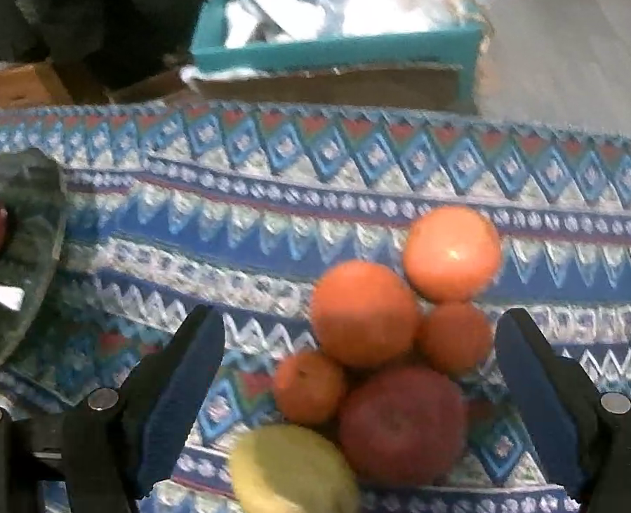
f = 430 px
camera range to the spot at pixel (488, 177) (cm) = 31.2
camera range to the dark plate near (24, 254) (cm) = 36.2
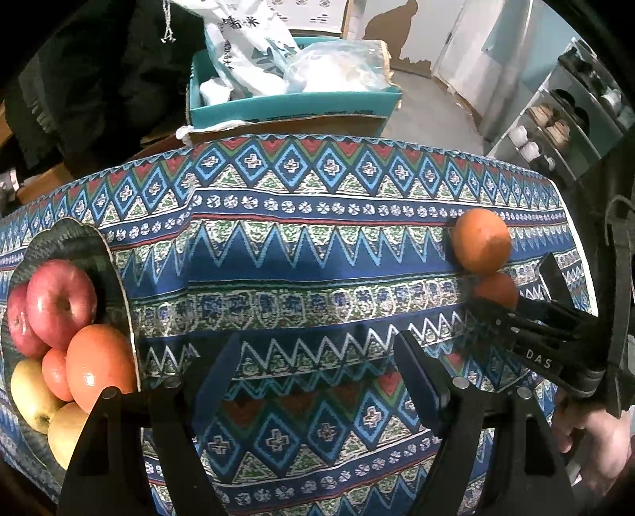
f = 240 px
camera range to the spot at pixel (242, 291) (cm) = 15.3
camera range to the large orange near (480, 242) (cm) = 17.4
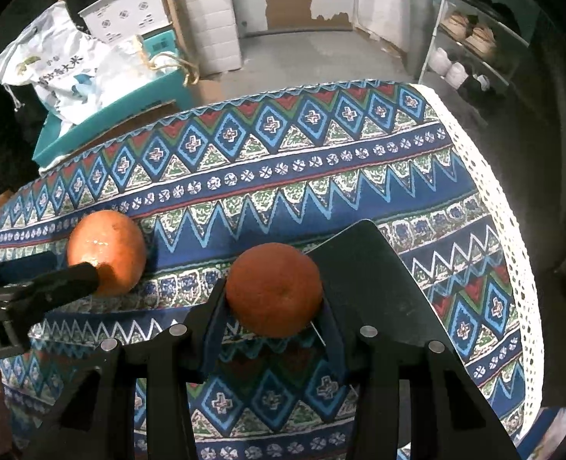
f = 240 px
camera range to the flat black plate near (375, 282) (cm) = 14.6
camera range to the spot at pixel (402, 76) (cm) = 89.6
